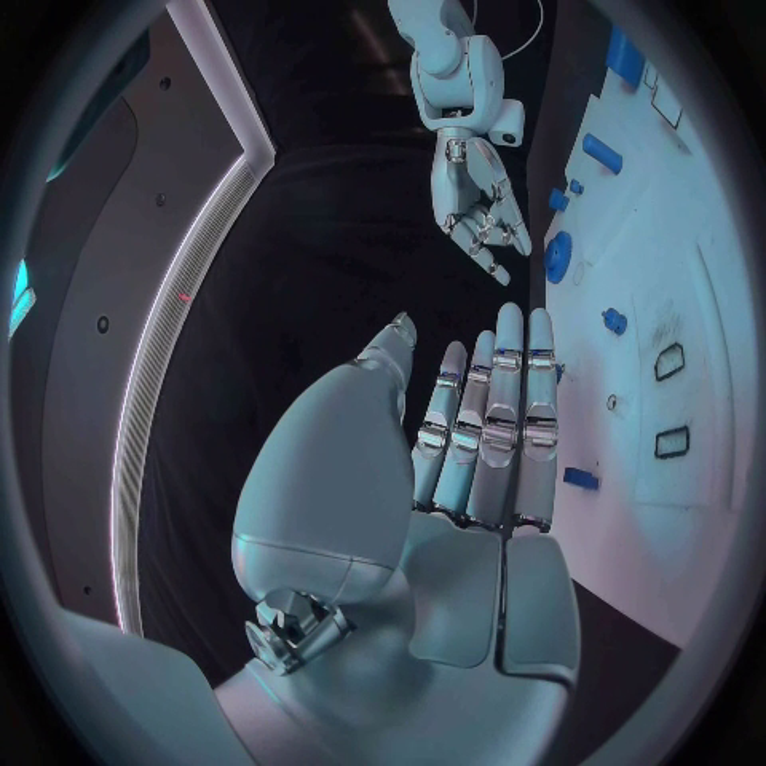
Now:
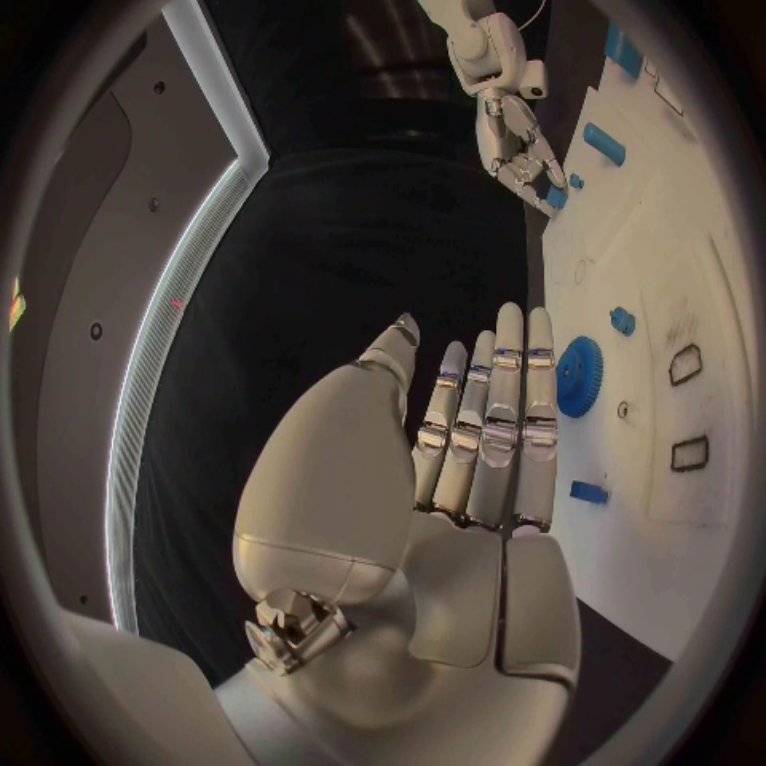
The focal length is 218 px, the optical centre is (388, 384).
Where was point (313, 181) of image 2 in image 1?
[318, 177]
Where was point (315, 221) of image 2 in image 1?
[320, 217]
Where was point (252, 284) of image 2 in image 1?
[258, 279]
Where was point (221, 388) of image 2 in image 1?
[226, 381]
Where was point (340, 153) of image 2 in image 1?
[345, 150]
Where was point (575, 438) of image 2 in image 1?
[569, 428]
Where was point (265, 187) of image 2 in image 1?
[271, 182]
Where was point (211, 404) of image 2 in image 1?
[216, 397]
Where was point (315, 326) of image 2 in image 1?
[320, 321]
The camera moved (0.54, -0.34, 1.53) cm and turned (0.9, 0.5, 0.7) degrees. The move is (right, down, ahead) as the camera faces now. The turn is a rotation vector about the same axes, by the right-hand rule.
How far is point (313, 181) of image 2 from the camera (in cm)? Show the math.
Same point in image 1: (318, 177)
Lens distortion: too large to triangulate
Depth by eye ~ 83.7 cm
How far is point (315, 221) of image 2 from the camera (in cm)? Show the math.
Same point in image 1: (320, 217)
Lens distortion: too large to triangulate
Depth by eye ~ 76.9 cm
